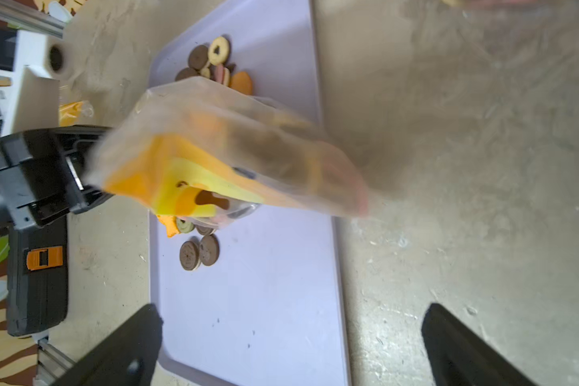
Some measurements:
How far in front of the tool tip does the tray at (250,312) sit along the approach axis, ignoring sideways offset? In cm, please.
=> 11.3
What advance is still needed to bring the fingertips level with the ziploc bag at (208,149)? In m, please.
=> 0.058
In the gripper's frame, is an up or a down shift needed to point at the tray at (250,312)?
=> down
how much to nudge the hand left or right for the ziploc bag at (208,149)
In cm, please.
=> 4.1 to the left
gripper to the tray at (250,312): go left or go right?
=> left
